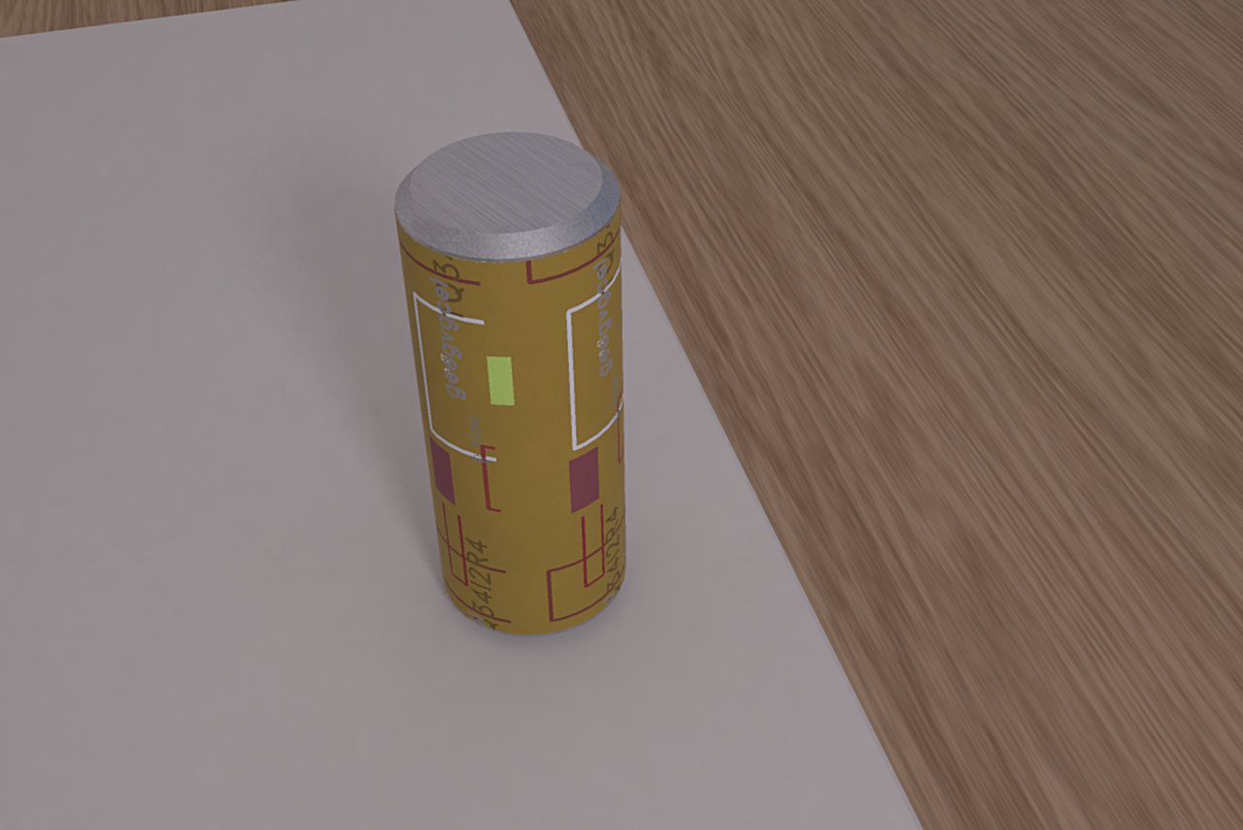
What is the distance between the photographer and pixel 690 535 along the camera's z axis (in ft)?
1.47

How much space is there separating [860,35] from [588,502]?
1.81 meters

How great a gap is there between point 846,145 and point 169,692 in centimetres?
155.8

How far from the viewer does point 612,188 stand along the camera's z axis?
1.145 ft

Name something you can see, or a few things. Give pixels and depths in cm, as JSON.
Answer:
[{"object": "can", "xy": [520, 374], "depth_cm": 35.2}]

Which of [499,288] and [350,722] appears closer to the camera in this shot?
[499,288]

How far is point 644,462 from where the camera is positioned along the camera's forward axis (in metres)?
0.47

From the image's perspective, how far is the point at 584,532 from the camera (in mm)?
393

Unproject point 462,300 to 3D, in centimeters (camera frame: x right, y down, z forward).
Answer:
(-3.6, -2.6, 34.0)

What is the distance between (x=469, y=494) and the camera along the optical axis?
38.2 cm

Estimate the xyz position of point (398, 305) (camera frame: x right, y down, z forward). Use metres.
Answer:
(-0.080, -0.039, 0.538)

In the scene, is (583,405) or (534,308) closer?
(534,308)

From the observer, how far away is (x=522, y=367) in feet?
1.15

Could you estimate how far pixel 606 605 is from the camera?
41.9cm

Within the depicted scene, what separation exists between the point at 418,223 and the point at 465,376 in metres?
0.04

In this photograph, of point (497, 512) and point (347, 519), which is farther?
point (347, 519)

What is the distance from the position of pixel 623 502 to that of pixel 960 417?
1.09 meters

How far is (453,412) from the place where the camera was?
365mm
